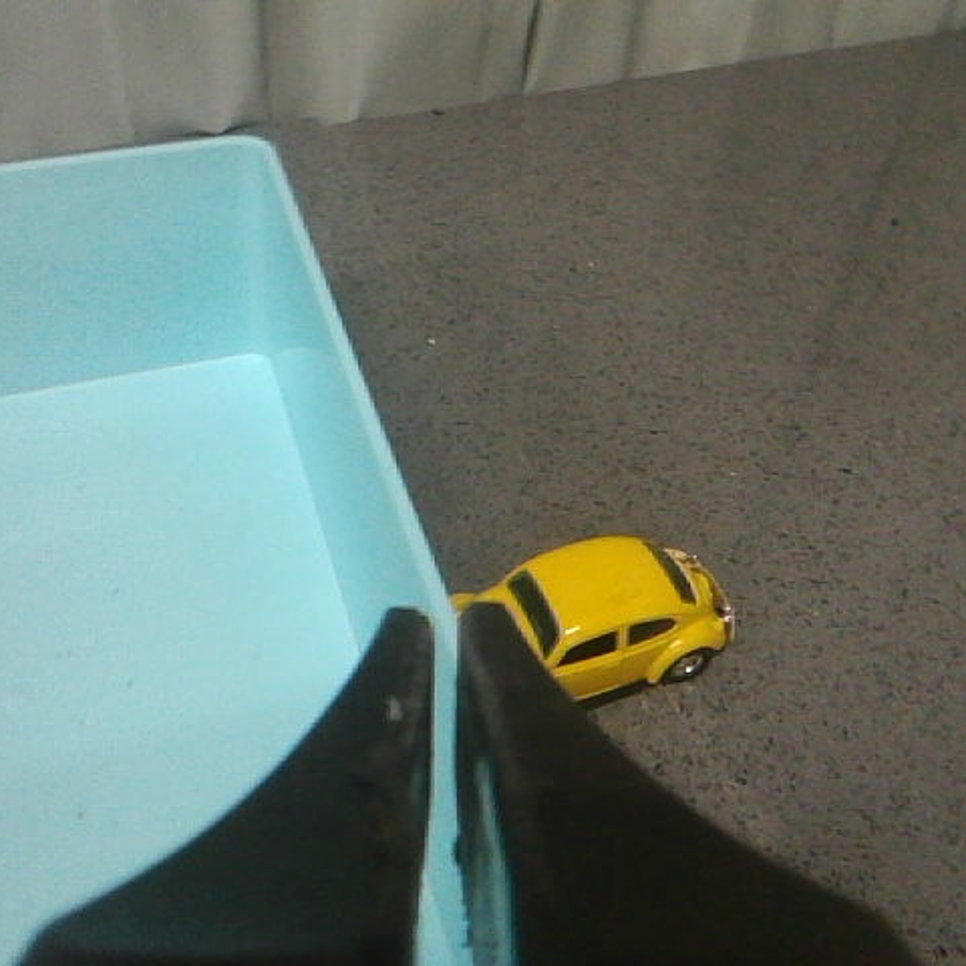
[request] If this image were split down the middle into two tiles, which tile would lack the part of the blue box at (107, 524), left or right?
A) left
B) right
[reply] B
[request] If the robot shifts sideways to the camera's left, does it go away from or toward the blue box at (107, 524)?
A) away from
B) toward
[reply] B
